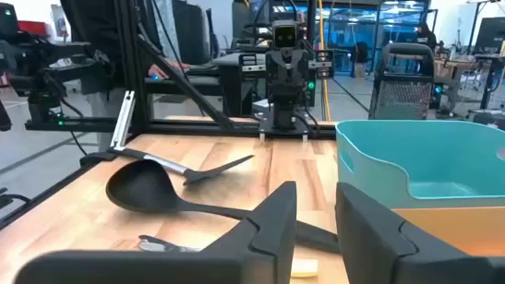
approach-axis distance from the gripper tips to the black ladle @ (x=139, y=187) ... 27.5cm
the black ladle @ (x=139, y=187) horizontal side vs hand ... left
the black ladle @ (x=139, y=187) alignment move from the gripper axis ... left 22.5cm; down 15.0cm
